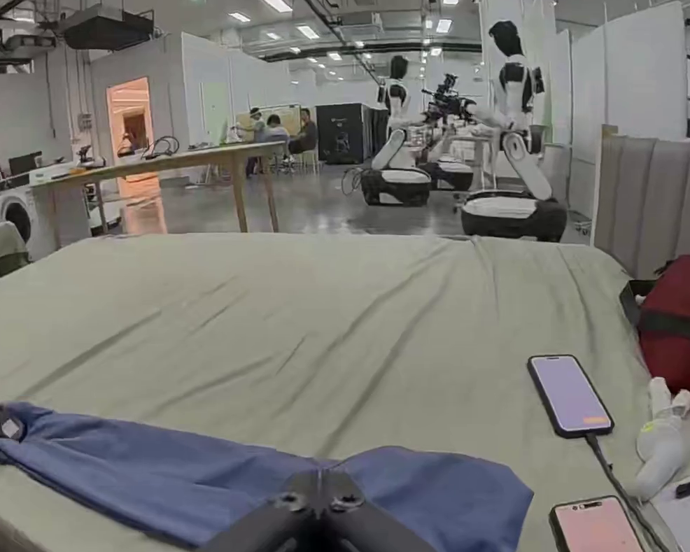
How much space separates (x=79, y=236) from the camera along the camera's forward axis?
2781 mm

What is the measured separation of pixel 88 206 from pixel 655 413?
12.862 ft

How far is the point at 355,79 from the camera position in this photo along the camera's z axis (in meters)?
8.155

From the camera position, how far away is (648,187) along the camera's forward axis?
2.363ft

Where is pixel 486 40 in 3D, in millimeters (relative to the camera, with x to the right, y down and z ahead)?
(2170, -3609, 5184)

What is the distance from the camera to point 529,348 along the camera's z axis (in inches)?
22.54

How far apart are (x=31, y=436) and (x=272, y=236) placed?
100.6cm

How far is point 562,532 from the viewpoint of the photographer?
0.877 feet

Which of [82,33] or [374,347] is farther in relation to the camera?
[82,33]

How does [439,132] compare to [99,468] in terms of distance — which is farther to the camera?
[439,132]

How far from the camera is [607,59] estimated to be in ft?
8.084

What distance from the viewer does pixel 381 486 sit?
309mm

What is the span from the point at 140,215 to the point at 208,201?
1014 millimetres

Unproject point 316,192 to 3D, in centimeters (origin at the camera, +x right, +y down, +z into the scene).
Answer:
(-37.3, -112.1, 525.3)

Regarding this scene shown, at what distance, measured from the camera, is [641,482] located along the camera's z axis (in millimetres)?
295

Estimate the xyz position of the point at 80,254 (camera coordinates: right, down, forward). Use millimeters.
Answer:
(-1005, -100, 1297)

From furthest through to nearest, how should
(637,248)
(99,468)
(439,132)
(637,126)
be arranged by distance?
(439,132), (637,126), (637,248), (99,468)

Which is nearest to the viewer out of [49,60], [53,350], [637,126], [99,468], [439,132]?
[99,468]

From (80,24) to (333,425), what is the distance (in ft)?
24.804

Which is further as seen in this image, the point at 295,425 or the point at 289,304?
the point at 289,304

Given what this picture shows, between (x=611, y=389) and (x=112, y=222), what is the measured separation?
466.8cm

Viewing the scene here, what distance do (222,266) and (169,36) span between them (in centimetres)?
746.1

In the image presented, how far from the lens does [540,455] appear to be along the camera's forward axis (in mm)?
368
